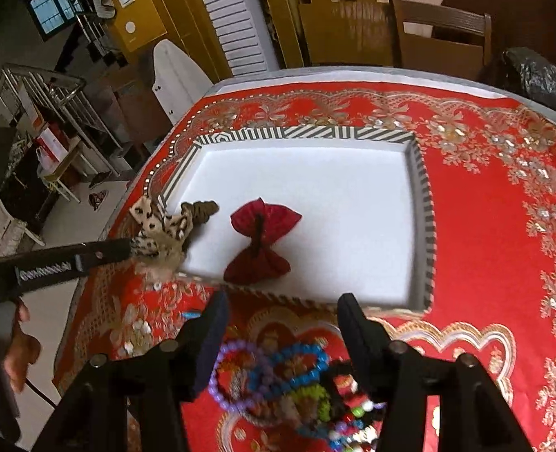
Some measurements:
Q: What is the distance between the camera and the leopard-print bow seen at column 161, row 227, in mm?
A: Close to 232 mm.
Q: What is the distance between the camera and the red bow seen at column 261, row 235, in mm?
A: Close to 259 mm.
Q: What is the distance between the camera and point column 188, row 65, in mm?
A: Close to 784 mm.
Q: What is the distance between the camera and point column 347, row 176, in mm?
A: Close to 299 mm.
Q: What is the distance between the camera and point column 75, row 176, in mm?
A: Close to 2325 mm.
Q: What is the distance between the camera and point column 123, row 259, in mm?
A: Close to 175 mm.
